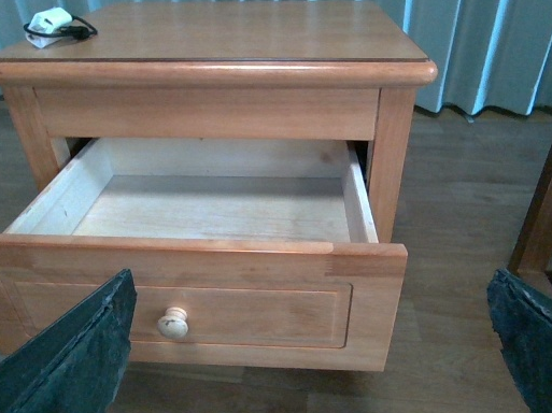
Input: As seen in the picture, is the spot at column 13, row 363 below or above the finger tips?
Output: In the picture, the spot at column 13, row 363 is below the finger tips.
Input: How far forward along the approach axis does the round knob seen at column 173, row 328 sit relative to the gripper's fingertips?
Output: About 16.3 cm, forward only.
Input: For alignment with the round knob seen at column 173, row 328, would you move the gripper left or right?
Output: My answer: left.
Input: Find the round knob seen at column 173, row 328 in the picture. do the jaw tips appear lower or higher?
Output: The jaw tips are higher in the picture.
